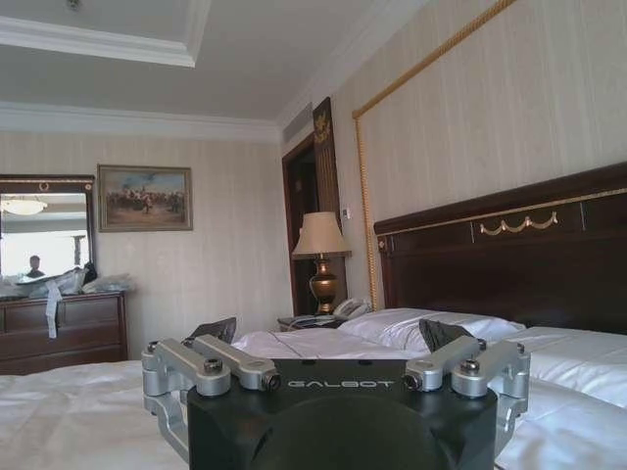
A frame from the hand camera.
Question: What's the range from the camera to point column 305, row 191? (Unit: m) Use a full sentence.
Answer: Along the camera's viewing axis, point column 305, row 191 is 4.025 m out.

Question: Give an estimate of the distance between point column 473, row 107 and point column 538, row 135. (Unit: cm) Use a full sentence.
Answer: Point column 473, row 107 and point column 538, row 135 sit about 36.8 cm from each other.

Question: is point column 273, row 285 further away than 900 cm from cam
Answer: no

